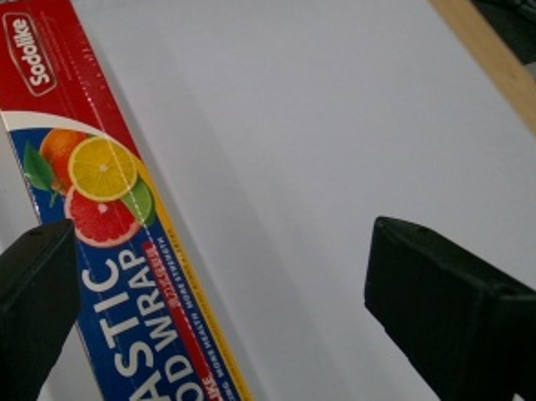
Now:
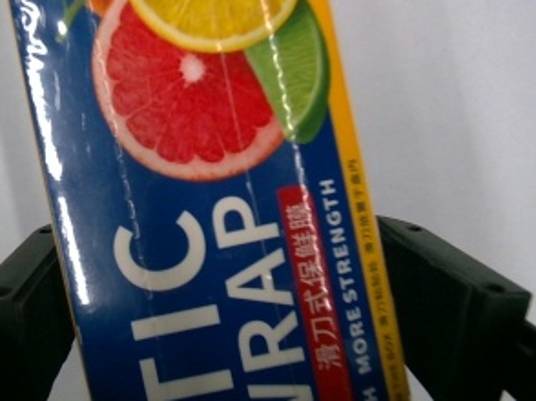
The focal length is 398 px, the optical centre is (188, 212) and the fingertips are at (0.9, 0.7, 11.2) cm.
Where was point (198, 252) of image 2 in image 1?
[115, 273]
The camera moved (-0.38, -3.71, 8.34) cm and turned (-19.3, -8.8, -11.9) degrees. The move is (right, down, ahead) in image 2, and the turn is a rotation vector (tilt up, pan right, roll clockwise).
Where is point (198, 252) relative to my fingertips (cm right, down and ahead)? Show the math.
Same point in image 1: (115, 273)
Lens distortion: small
With the camera's turn undone = (115, 273) rotated by (19.3, 8.8, 11.9) degrees = (180, 128)
Parallax in y = 128 - 252 = -124 px
Pixels from centre = 128 - 212 = -84 px
Depth = (focal length * move down - pixels from centre * move ahead) / parallax = (398 * (-3.71) - (-84) * 8.34) / (-124) = (-1476.58 - (-700.56)) / (-124) = -776.02 / (-124) = 6.3 cm
Right of the camera = (x - centre x) * depth / focal length = (198 - 188) * 6.3 / 398 = 0.2 cm
Down from the camera = (y - centre y) * depth / focal length = (252 - 212) * 6.3 / 398 = 0.6 cm
From the fingertips = (right, down, depth) - fingertips = (0.2, 0.6, 6.3) - (0.9, 0.7, 11.2) = (-0.7, -0.1, -4.9) cm
Would closing now pinch that exact spot? maybe
